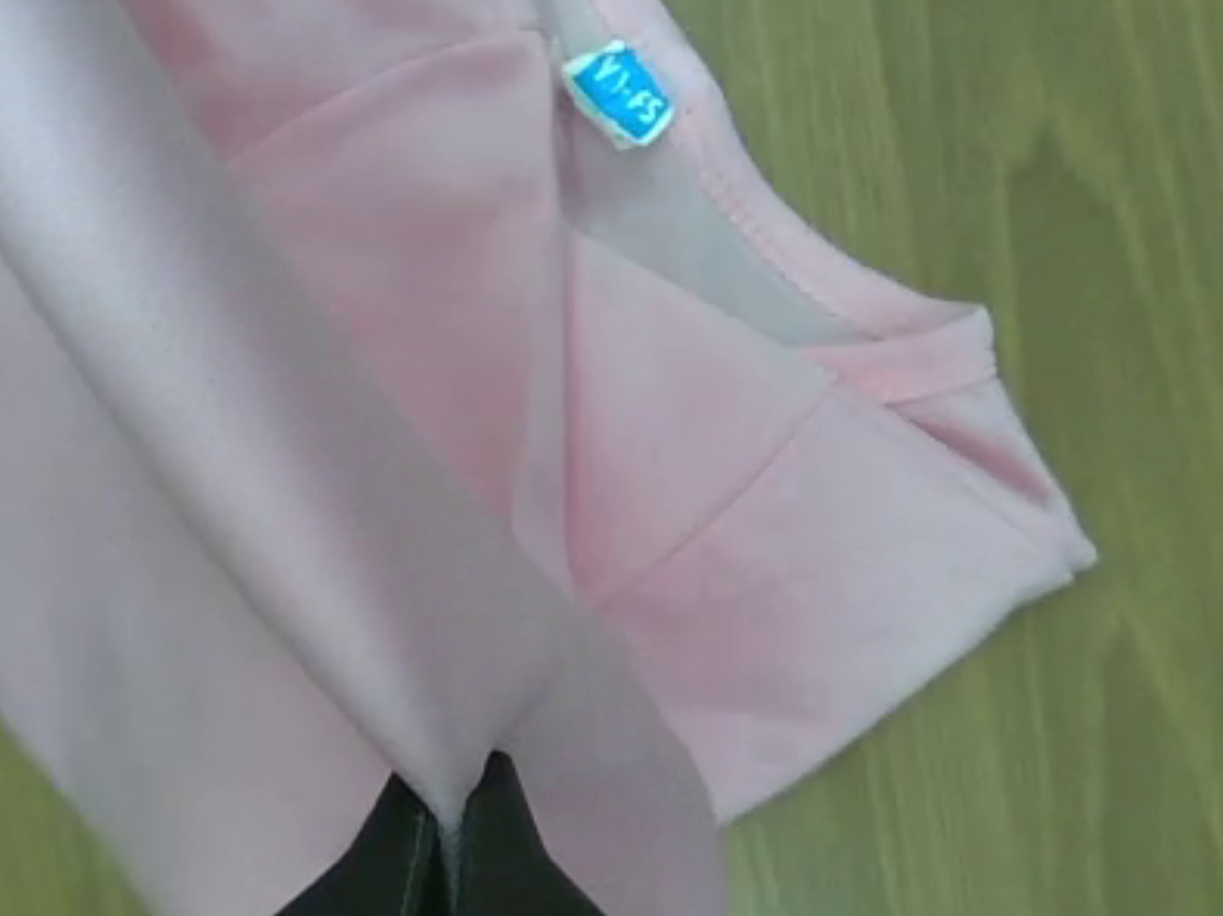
(1) checking depth order, the pink t-shirt at <82, 172> or the small blue neck label at <613, 85> nearer the camera?
Solution: The pink t-shirt.
(2) How much jaw opening does the small blue neck label at <613, 85> require? Use inches.
Solution: 0.6 inches.
(3) Checking: how far is the pink t-shirt at <82, 172> from the small blue neck label at <613, 85>? Use inches.
Solution: 6.7 inches.
